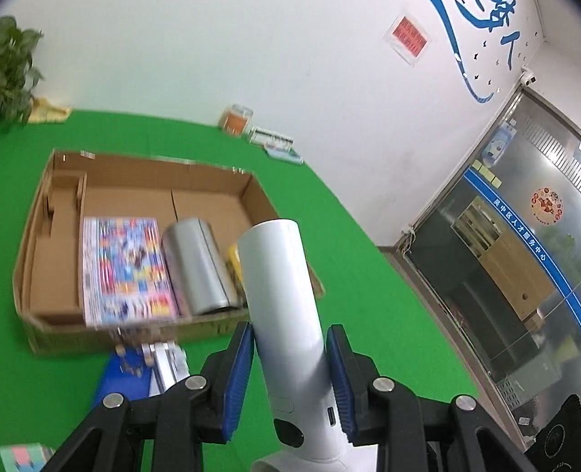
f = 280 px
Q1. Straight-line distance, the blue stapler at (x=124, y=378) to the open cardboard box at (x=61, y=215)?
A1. Somewhere around 27.2 cm.

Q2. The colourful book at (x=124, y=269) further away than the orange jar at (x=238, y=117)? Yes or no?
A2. No

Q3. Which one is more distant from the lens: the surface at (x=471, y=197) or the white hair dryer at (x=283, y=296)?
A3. The surface at (x=471, y=197) is further away.

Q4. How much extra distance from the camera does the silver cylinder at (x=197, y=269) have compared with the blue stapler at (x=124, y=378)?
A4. 10.9 cm.

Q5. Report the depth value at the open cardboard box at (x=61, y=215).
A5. Maybe 32.6 cm.

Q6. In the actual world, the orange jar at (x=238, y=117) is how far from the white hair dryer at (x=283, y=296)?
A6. I get 95.7 cm.

